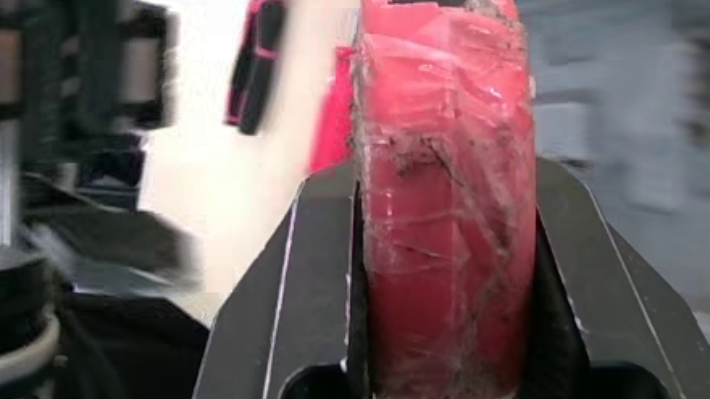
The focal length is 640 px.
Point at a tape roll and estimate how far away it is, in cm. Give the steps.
Position in the image: (444, 97)
Edge pixels: (361, 184), (535, 169)
Size in the image = √((535 - 361)² + (184 - 169)²) = 175 px
Physical size ≈ 1.8 cm
Distance from the camera = focal length × physical size / size in the image = 640 × 1.8 / 175 = 6.6 cm
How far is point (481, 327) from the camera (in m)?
0.064
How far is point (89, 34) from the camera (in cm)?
18.4
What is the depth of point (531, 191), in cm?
6.5
